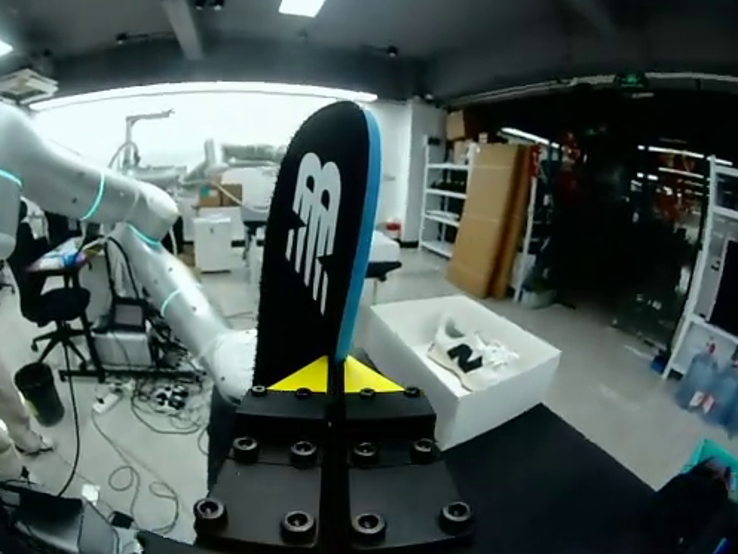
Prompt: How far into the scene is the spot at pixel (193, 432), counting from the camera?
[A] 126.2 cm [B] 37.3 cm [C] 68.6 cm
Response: [A]

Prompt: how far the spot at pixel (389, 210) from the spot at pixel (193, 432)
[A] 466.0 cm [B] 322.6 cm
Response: [A]

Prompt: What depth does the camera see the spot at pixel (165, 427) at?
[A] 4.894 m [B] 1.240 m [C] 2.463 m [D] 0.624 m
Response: [B]

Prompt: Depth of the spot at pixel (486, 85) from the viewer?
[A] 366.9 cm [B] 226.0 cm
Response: [A]

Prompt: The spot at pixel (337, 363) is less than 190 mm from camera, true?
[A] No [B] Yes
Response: [B]

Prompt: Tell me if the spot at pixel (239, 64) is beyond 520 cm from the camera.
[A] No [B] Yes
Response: [A]

